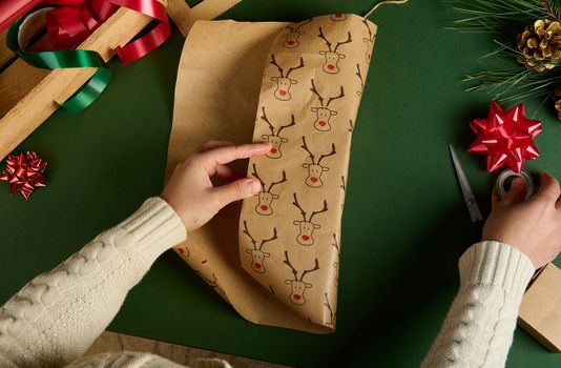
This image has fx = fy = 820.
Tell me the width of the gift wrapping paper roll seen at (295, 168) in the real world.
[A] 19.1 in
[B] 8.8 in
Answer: [B] 8.8 in
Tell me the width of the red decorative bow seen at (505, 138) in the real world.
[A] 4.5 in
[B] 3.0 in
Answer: [B] 3.0 in
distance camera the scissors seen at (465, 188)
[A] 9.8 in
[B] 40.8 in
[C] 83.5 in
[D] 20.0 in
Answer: [B] 40.8 in
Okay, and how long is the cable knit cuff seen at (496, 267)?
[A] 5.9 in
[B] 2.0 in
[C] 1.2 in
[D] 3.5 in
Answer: [D] 3.5 in
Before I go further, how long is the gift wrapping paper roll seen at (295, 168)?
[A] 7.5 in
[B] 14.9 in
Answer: [B] 14.9 in
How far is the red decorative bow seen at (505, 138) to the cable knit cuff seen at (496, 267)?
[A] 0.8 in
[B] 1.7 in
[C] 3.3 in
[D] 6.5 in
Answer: [D] 6.5 in
